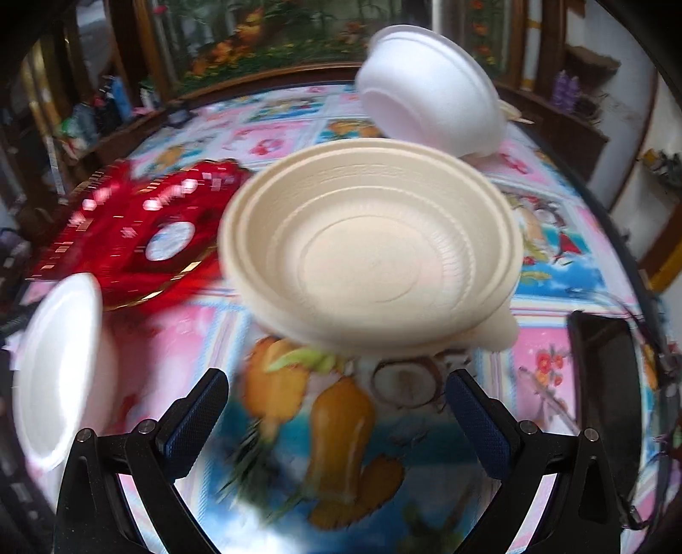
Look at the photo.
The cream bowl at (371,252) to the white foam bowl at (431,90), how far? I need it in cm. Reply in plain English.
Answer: Roughly 12.7 cm in a straight line.
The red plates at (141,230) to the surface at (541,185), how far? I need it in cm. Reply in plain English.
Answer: Roughly 42.5 cm in a straight line.
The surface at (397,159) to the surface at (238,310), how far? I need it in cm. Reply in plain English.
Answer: Roughly 14.7 cm in a straight line.
